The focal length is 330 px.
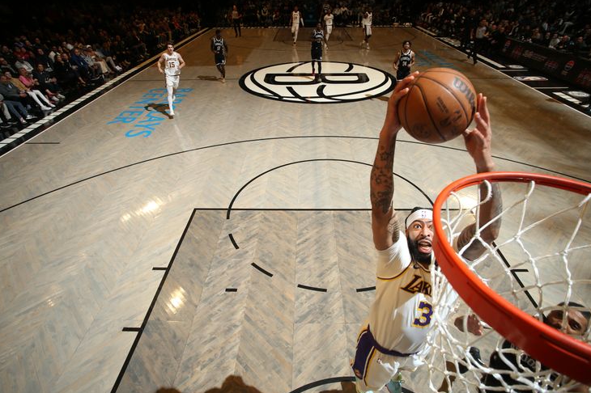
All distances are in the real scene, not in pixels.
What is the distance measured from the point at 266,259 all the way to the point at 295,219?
84 cm

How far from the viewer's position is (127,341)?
323 cm

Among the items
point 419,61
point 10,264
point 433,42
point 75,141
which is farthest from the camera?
point 433,42

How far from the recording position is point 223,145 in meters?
6.78

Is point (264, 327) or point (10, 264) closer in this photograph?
point (264, 327)

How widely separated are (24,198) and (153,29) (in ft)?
39.8

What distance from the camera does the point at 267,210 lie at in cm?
486

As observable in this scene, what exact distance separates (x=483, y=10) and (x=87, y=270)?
22812 mm

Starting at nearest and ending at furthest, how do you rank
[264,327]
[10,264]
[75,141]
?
[264,327]
[10,264]
[75,141]

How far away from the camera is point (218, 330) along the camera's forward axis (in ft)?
10.7

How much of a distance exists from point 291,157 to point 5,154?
5863mm

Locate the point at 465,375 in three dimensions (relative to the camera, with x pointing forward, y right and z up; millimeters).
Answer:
(2876, 1503, -1589)

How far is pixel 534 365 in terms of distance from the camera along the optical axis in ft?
6.36

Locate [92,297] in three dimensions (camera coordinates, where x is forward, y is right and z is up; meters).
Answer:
(3.69, -2.28, -1.14)

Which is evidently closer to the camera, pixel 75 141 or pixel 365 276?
pixel 365 276

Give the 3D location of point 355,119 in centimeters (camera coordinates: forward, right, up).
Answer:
(782, 142, 184)

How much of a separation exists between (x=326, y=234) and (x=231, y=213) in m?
1.45

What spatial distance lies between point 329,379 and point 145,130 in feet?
22.2

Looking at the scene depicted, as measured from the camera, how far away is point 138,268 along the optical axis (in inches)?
158

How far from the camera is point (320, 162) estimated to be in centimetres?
610

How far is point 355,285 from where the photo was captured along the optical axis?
3652 millimetres

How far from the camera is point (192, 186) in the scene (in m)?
5.51

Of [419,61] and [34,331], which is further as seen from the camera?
[419,61]
